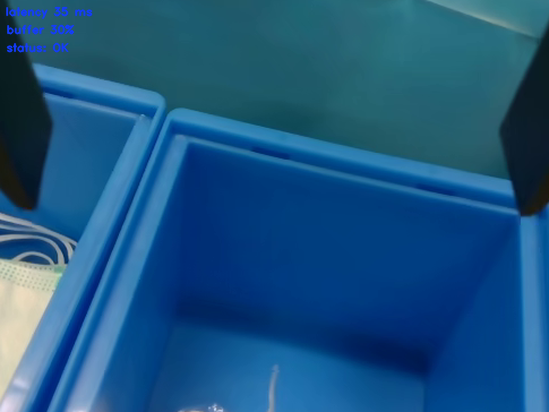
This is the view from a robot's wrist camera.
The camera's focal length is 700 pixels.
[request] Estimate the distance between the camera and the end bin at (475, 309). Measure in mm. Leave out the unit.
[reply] 307
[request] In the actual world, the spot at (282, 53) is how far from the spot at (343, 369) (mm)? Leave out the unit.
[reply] 191
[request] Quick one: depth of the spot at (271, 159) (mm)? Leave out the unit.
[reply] 274
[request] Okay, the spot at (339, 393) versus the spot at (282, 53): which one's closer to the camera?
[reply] spot at (339, 393)
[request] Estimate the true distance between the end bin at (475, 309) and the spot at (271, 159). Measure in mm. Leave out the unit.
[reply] 113
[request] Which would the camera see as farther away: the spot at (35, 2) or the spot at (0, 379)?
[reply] spot at (35, 2)
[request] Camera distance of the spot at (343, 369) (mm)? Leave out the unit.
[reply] 356
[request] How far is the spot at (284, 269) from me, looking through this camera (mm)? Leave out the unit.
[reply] 329
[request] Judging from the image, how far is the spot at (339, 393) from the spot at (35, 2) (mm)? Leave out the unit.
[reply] 293
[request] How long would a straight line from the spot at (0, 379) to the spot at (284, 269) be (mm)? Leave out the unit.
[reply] 138
